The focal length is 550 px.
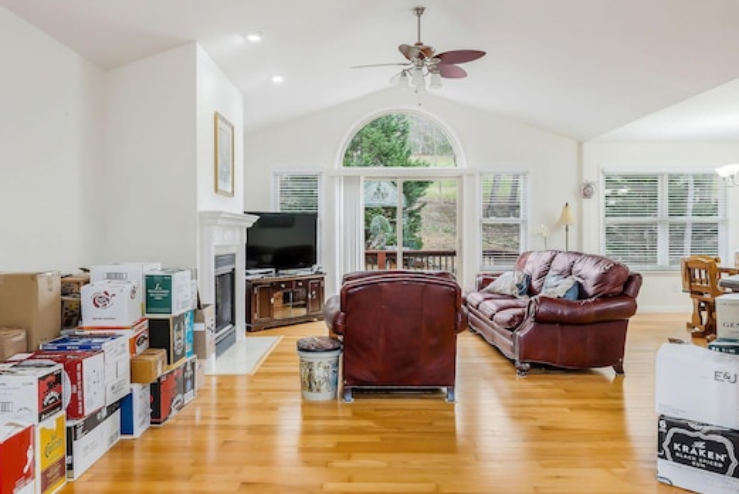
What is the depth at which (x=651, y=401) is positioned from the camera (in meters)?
3.94

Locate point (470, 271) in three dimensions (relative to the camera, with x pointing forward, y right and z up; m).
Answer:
(8.20, 1.49, -0.37)

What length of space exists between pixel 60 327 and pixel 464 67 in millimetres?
5025

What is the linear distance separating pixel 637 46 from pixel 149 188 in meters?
4.30

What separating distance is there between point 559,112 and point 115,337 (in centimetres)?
607

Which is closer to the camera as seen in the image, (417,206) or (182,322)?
(182,322)

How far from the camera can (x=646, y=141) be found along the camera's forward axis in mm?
8113

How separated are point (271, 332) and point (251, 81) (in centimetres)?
291

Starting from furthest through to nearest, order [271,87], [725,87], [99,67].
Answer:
1. [271,87]
2. [725,87]
3. [99,67]

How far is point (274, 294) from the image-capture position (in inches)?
272

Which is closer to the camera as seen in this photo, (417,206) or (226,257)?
(226,257)

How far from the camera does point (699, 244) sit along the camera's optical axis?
8.32 meters

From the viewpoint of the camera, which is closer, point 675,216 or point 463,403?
point 463,403

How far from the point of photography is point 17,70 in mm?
3444

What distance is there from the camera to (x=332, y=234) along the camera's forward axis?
808cm

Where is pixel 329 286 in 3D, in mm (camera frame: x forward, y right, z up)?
(8176, -591, -578)

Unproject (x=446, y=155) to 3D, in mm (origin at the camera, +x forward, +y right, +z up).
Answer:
(8324, 1153, 1380)

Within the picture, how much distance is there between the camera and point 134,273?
3478mm

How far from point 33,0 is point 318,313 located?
196 inches

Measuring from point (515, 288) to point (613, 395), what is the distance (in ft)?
7.59

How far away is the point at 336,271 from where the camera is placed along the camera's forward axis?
815cm

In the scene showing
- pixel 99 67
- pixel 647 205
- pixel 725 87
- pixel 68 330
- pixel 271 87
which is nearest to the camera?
pixel 68 330

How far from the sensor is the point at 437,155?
328 inches
